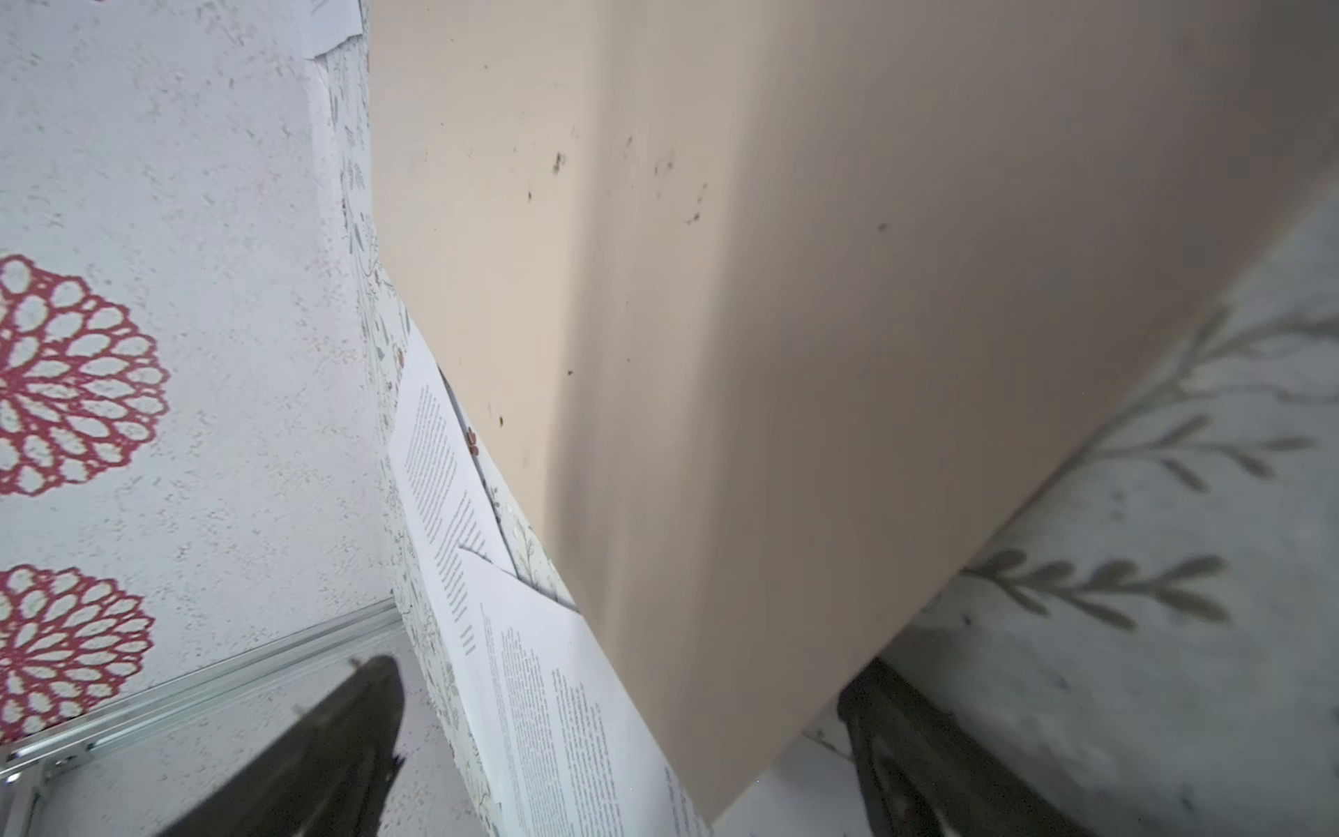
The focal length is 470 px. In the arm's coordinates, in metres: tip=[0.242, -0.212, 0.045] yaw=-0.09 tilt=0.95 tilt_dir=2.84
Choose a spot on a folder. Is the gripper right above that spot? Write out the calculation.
Folder: at (797, 326)
Spot straight below the gripper: (725, 622)
Gap right in the picture ~ 0.010 m
Gap up in the picture ~ 0.066 m
Picture right, in the arm's axes = (cos(yaw), sin(yaw)) = (cos(-0.09), sin(-0.09)) = (0.996, -0.090)
Picture up, in the arm's axes = (-sin(yaw), cos(yaw)) = (0.090, 0.996)
Move = gap right * picture right + gap up * picture up = 0.010 * (0.996, -0.090) + 0.066 * (0.090, 0.996) = (0.016, 0.065) m
New position = tip + move = (0.242, -0.212) + (0.016, 0.065) = (0.258, -0.147) m
Distance to move = sqrt(0.016**2 + 0.065**2) = 0.067 m
Lined up (within 0.02 m)? 0.067 >= 0.02, so no
